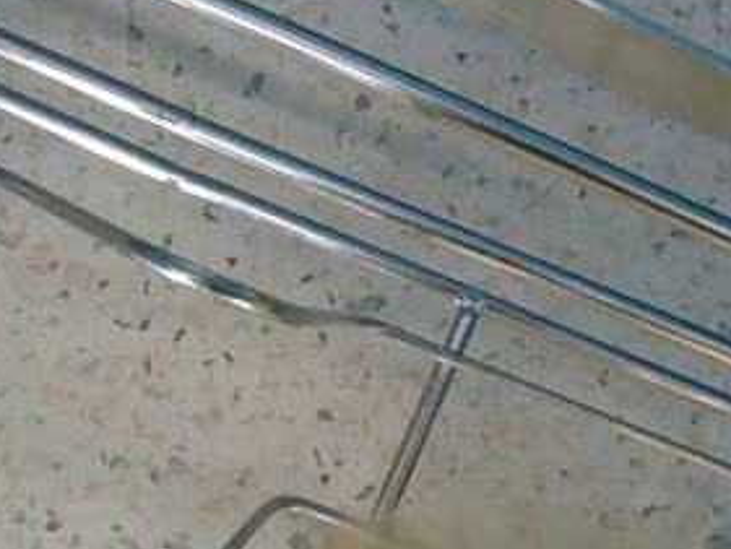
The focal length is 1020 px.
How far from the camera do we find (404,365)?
7.43 inches

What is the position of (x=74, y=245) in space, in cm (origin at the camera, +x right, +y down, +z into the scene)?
(-5.2, -0.5, 19.4)

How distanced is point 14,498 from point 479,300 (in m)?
0.09

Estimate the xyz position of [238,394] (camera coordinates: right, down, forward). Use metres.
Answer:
(-0.022, 0.022, 0.189)

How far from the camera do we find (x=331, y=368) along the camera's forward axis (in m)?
0.19

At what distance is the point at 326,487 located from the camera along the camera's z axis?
187 millimetres

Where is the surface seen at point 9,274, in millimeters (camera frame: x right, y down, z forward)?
(-63, 0, 194)

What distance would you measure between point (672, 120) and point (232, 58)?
8.5cm

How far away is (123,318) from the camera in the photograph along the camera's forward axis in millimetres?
192

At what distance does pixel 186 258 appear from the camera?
193mm

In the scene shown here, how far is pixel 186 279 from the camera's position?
192 mm

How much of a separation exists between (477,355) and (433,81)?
0.174 ft

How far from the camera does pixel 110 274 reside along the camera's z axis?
7.60 inches

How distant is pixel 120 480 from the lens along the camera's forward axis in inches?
7.41

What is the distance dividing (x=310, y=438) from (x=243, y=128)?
0.193 feet

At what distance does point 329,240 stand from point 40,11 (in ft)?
0.23

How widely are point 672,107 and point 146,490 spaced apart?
0.12 m

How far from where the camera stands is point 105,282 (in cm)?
19.3
